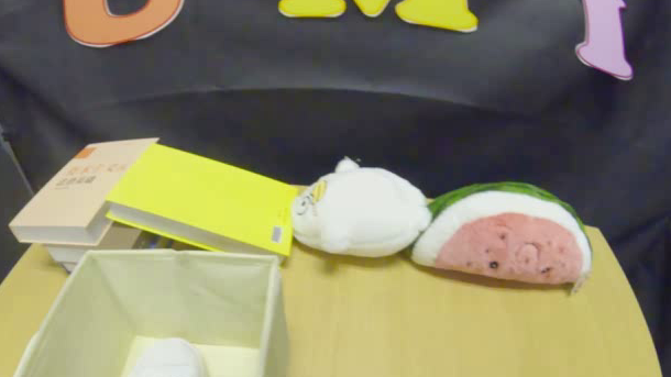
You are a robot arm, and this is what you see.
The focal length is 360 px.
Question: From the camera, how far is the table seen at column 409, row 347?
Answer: About 36.6 cm

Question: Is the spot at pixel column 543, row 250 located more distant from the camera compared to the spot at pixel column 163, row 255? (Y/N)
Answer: Y

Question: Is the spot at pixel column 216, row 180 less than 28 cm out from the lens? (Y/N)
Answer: N

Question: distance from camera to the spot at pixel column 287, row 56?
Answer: About 61.2 cm

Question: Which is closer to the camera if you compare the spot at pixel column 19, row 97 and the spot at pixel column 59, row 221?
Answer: The spot at pixel column 59, row 221

